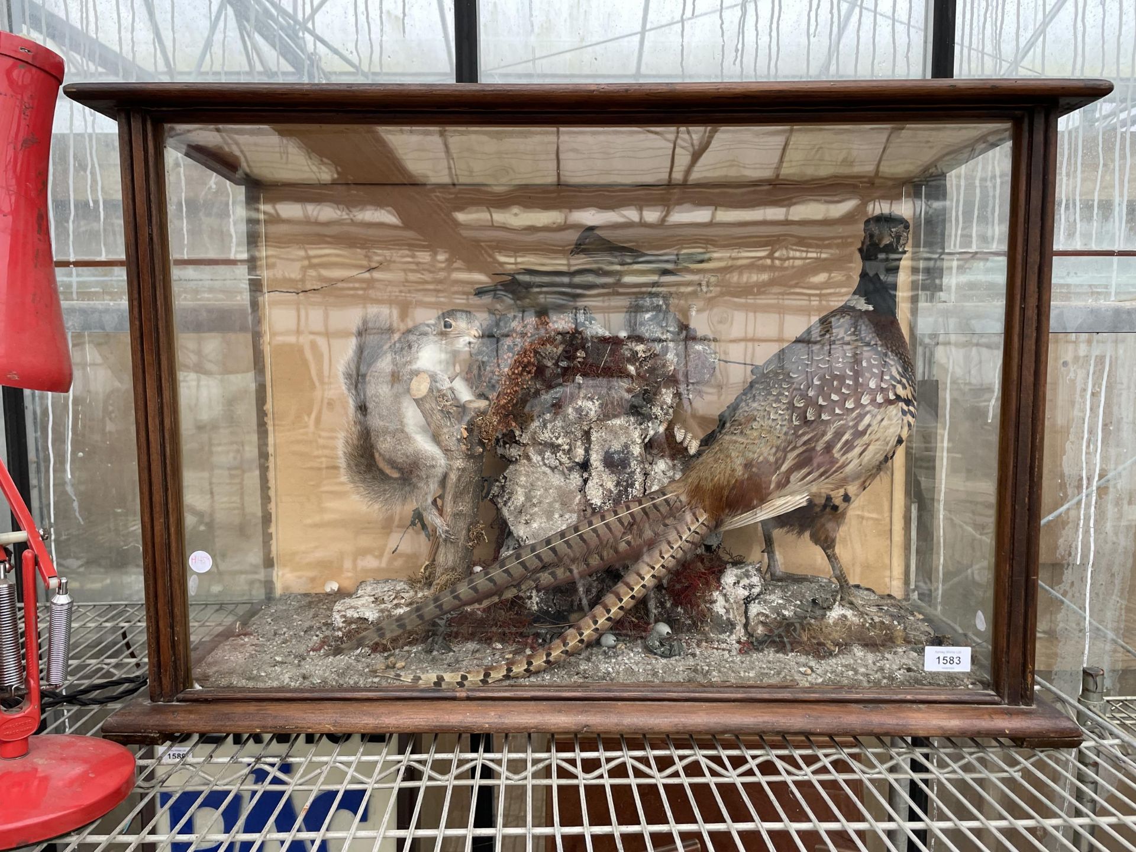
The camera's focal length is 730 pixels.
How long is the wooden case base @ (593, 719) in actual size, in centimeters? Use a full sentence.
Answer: End to end, the wooden case base @ (593, 719) spans about 92.1 cm.
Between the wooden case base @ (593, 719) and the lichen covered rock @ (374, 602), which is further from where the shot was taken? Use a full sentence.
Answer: Of the lichen covered rock @ (374, 602) and the wooden case base @ (593, 719), the one sitting further away is the lichen covered rock.
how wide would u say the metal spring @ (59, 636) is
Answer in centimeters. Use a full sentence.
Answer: The real width of the metal spring @ (59, 636) is roughly 1.8 cm.
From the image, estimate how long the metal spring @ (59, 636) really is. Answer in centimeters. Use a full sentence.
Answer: The overall length of the metal spring @ (59, 636) works out to 9.0 cm.
